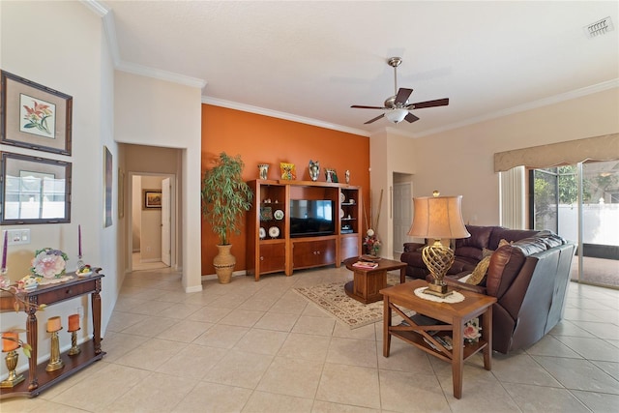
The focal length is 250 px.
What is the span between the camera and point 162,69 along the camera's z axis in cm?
352

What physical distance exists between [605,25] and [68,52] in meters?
5.33

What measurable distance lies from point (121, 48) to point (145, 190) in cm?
426

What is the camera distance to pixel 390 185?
618 centimetres

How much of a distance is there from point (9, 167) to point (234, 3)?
2.28 meters

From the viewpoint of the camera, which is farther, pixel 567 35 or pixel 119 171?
pixel 119 171

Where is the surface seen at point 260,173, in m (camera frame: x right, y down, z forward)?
(-0.93, -0.63, 4.79)

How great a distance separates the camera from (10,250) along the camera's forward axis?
6.12 feet

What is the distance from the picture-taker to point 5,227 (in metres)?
1.83

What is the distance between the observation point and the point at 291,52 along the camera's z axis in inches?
123

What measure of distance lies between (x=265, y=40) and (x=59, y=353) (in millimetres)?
3558

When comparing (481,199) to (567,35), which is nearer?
(567,35)

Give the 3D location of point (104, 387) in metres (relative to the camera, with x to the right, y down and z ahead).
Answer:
(-1.49, 1.32, 1.82)

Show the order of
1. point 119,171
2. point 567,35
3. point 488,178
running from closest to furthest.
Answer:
point 567,35
point 119,171
point 488,178

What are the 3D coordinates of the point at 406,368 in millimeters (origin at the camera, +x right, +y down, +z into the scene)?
(793, 1325, 2041)

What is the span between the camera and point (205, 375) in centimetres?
195

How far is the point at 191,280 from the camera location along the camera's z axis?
12.6 feet

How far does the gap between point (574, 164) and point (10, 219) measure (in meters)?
7.43

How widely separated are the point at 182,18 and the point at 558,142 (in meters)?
5.98

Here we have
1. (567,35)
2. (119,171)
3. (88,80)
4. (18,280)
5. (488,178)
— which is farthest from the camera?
(488,178)

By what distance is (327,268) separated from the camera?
211 inches

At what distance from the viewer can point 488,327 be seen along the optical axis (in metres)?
1.99
